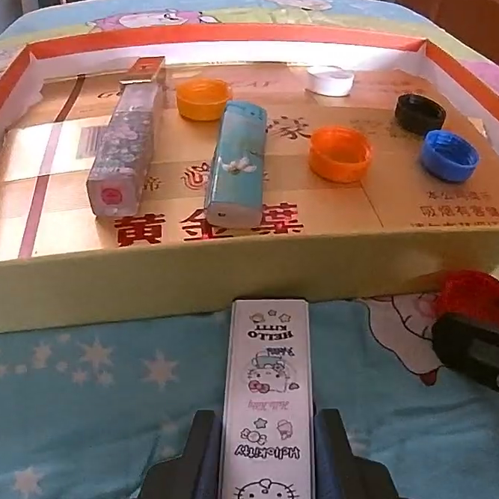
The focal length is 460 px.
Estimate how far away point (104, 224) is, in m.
0.178
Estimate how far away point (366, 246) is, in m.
0.143
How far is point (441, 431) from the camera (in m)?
0.133
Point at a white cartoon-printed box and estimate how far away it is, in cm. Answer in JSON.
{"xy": [267, 486], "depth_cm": 11.0}
